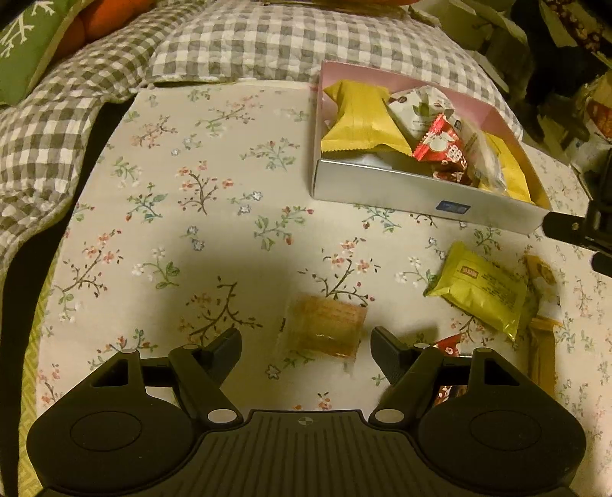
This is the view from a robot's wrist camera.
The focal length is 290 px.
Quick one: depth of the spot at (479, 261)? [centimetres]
19.5 centimetres

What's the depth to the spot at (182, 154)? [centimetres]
23.7 centimetres

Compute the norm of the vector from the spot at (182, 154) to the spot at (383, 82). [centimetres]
25.4 centimetres

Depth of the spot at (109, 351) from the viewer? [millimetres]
156 millimetres

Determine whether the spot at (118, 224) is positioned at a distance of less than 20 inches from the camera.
yep

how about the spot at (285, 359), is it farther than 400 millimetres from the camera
nope

